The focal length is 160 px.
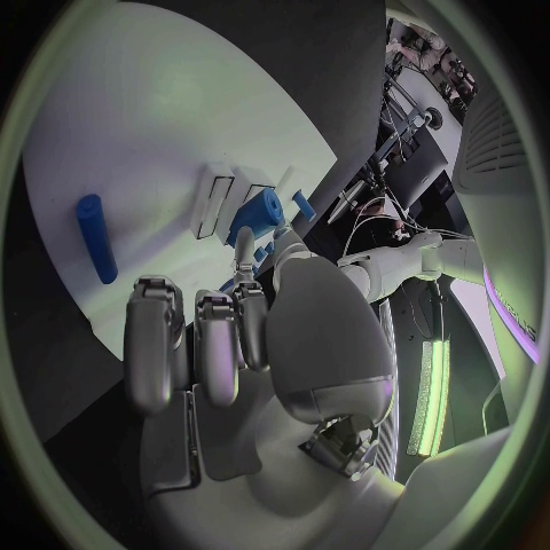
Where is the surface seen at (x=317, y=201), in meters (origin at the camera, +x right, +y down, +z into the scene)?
(0.143, -0.179, 0.434)

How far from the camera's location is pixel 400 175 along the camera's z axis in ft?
3.034

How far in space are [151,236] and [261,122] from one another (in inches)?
4.33

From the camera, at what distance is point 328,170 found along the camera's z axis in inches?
10.70

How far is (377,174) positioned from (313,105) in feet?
2.349

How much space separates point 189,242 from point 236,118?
10.1 cm

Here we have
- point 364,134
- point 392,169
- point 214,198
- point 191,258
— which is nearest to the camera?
point 214,198

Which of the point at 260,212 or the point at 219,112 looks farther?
the point at 260,212

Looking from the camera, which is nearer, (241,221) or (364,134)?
(241,221)

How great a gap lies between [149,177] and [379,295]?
44.0 centimetres

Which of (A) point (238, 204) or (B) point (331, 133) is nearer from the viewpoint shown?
(A) point (238, 204)

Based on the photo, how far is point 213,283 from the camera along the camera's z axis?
274 millimetres

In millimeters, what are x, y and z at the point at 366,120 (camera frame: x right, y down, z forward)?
(194, -252, 218)

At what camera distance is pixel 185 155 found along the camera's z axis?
7.5 cm

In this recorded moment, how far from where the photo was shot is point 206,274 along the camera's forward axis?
0.732ft

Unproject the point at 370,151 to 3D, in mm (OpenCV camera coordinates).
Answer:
(376, -371, 438)

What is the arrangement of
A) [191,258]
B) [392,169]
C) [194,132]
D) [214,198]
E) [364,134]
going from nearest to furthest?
[194,132] → [214,198] → [191,258] → [364,134] → [392,169]

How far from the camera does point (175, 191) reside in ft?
0.291

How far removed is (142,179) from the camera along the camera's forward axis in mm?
63

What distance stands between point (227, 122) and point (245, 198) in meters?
0.054

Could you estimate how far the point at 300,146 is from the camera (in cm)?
15.2

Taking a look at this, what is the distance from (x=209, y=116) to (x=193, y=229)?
78 mm

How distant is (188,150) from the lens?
0.075 meters
